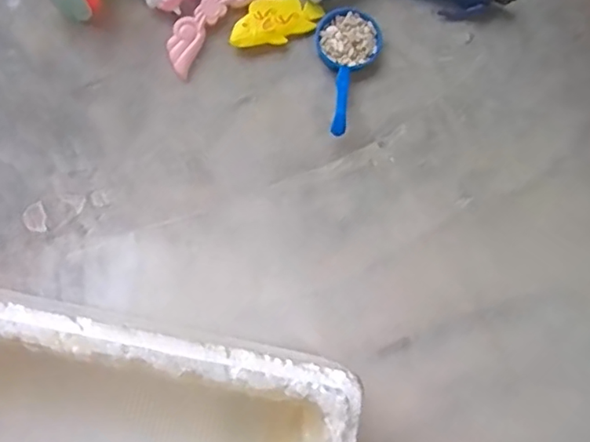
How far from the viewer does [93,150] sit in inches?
22.45

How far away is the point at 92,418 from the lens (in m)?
0.526

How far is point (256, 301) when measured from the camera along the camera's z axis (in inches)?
21.85

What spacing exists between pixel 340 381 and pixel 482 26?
1.333 feet

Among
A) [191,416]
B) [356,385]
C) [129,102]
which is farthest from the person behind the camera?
[129,102]

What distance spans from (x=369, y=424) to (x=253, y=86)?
35.1 centimetres

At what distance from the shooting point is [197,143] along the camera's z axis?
1.902 feet

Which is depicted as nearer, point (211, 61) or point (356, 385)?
point (356, 385)

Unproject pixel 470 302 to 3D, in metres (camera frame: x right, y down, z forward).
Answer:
(0.164, 0.076, 0.568)

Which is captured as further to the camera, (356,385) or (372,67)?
(372,67)

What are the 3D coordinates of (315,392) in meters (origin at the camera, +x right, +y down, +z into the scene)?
(0.013, 0.119, 0.407)

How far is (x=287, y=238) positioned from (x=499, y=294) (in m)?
0.207

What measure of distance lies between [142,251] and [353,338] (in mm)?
221

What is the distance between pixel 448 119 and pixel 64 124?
396mm

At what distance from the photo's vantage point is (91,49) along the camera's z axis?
0.587m

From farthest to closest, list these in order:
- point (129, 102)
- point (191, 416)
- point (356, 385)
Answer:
point (129, 102), point (191, 416), point (356, 385)

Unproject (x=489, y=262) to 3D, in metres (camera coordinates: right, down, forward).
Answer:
(0.184, 0.040, 0.575)

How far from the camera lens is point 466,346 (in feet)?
1.850

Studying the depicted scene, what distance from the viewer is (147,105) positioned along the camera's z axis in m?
0.580

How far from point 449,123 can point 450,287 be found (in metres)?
0.167

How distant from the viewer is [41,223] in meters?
0.555

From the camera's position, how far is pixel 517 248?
0.578 metres
